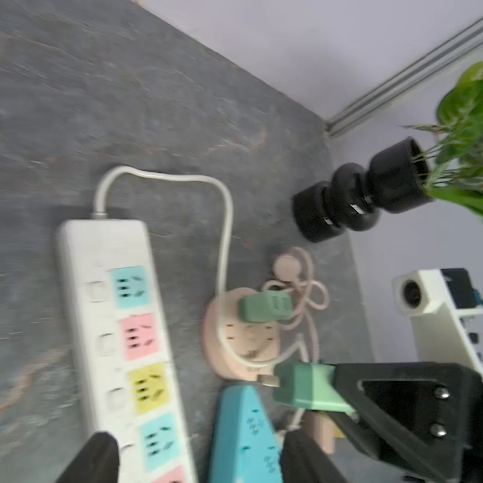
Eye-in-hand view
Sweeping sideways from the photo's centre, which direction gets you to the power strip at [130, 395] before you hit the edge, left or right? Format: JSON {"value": "left"}
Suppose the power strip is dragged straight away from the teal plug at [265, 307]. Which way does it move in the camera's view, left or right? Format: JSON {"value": "left"}
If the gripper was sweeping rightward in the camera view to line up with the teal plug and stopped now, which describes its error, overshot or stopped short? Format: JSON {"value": "stopped short"}
